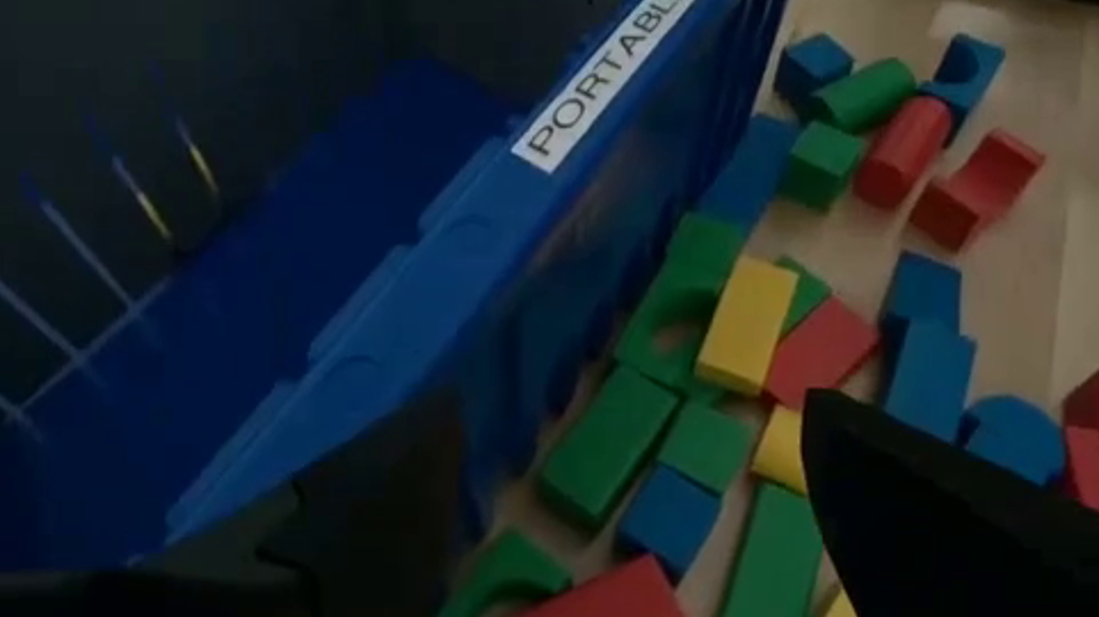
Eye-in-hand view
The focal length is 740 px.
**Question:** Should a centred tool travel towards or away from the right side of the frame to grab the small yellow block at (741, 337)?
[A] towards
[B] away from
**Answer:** A

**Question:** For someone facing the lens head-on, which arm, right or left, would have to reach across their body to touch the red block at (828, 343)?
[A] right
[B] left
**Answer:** A

